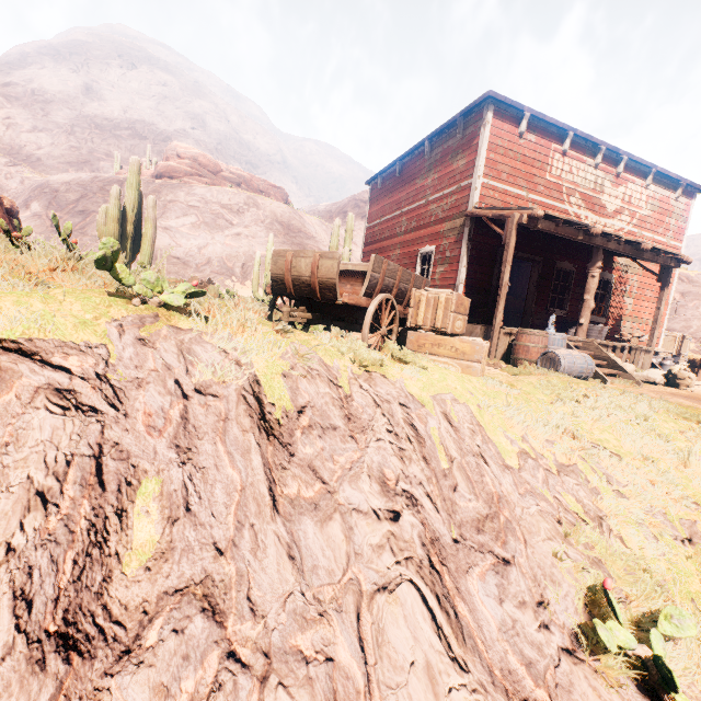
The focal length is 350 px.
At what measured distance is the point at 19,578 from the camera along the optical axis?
110cm

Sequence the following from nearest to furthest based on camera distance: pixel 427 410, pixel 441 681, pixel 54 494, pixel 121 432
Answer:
pixel 54 494, pixel 121 432, pixel 441 681, pixel 427 410

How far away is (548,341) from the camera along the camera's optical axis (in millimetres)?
8023

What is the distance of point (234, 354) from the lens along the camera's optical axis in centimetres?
221

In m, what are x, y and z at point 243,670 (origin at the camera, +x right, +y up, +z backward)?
(-0.39, -1.18, -1.29)

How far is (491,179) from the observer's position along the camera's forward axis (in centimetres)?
1004

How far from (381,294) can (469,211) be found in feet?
20.6

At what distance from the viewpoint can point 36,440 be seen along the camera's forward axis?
132 cm

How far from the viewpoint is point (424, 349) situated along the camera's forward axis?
16.5 feet

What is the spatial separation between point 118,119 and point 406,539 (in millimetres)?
89370

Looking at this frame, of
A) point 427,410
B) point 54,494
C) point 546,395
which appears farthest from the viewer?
point 546,395

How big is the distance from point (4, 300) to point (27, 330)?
0.74 ft

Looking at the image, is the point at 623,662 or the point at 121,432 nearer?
the point at 121,432

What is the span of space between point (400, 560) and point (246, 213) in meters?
40.4

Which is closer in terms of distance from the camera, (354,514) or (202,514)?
(202,514)

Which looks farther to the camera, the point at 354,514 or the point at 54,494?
the point at 354,514

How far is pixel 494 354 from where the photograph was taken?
8.66 metres

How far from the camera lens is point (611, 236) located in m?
9.05

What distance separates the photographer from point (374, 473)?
2.31 meters

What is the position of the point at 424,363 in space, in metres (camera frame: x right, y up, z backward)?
(0.85, -0.14, -4.02)

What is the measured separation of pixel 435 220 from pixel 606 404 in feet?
27.8

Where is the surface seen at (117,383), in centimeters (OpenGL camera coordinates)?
(-107, -15, -161)

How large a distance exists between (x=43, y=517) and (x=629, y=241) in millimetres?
12590
